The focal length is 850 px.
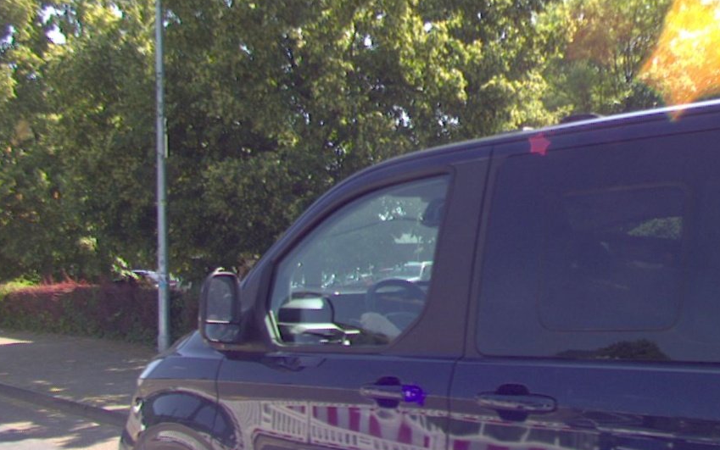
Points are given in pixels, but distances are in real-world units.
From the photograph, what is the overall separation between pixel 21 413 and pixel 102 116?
25.2 ft

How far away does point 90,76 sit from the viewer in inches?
643

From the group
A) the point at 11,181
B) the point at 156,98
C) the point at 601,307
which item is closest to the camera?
the point at 601,307

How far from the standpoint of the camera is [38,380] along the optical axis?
1216 centimetres

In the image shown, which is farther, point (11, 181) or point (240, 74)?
point (11, 181)

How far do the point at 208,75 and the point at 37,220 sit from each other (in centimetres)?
1234

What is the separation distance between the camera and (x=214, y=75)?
12.3 metres

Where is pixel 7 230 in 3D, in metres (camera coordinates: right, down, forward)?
(-8.95, 0.19, 23.20)

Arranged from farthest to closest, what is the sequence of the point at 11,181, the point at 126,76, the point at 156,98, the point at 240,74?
the point at 11,181, the point at 126,76, the point at 156,98, the point at 240,74

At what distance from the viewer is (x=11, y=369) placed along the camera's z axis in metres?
13.6

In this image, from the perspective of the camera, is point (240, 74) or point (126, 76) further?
point (126, 76)

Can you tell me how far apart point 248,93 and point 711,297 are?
37.4 ft

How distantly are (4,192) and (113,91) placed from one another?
7023mm

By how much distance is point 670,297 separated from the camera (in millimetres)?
1867

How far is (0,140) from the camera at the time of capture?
2336cm

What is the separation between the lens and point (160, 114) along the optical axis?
572 inches

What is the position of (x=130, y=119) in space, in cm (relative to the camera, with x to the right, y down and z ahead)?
(-396, -178, 1563)

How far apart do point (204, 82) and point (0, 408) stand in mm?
6027

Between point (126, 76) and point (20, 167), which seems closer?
point (126, 76)

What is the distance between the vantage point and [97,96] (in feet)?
54.1

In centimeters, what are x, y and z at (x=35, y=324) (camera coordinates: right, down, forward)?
(-689, 211, 1924)

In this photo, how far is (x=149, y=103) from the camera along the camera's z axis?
14.6 metres

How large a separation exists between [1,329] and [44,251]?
2.55 metres
